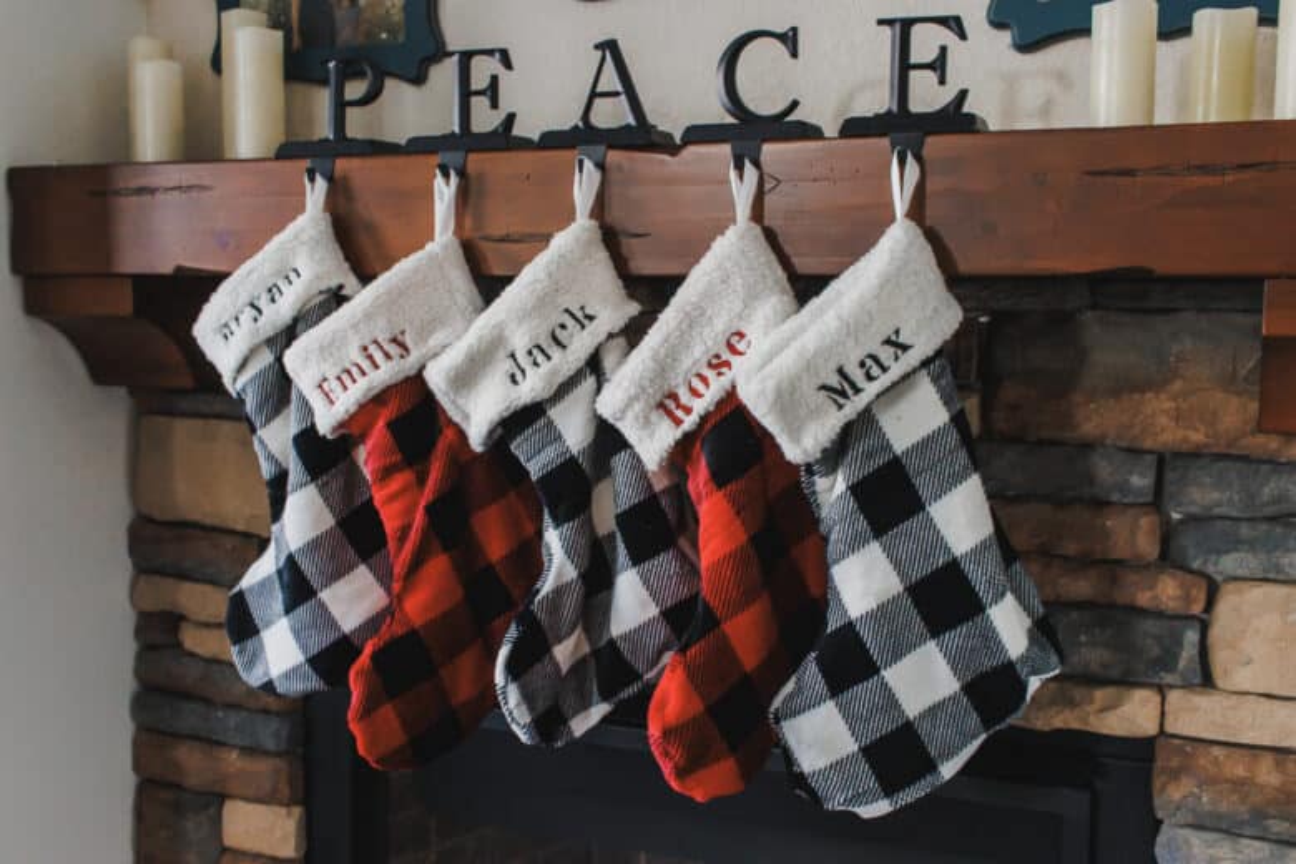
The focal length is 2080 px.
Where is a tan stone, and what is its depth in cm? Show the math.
Position in the image: (1119, 585)
Endpoints: (1027, 570), (1208, 595)
Size in the image = sqrt((1208 - 1027)^2 + (595 - 570)^2) = 183 px
Actual size: about 15.6 cm
Depth = focal length * actual size / size in the image = 2080 * 15.6 / 183 = 177.3 cm
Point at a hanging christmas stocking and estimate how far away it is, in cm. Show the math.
Position in the image: (893, 535)
Endpoints: (898, 157), (918, 795)
Size in the image = sqrt((918 - 898)^2 + (795 - 157)^2) = 638 px
Actual size: about 51.3 cm
Depth = focal length * actual size / size in the image = 2080 * 51.3 / 638 = 167.2 cm
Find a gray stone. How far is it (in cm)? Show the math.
Position in the image: (1067, 472)
Endpoints: (981, 466), (1155, 479)
Size in the image = sqrt((1155 - 981)^2 + (479 - 466)^2) = 174 px
Actual size: about 14.9 cm
Depth = focal length * actual size / size in the image = 2080 * 14.9 / 174 = 178.1 cm
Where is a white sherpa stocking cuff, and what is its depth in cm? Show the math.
Position in the image: (697, 344)
Endpoints: (630, 444), (766, 245)
Size in the image = sqrt((766 - 630)^2 + (444 - 245)^2) = 241 px
Actual size: about 20.0 cm
Depth = focal length * actual size / size in the image = 2080 * 20.0 / 241 = 172.6 cm
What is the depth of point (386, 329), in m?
1.84
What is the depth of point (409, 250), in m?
1.88
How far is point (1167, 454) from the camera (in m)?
1.75
